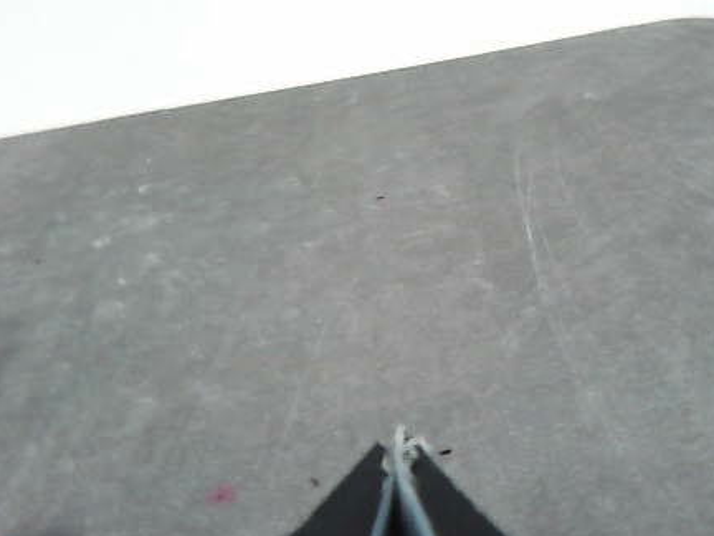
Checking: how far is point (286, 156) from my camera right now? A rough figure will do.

23 inches

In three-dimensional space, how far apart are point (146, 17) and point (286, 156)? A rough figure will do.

9 inches

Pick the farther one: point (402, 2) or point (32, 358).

point (402, 2)

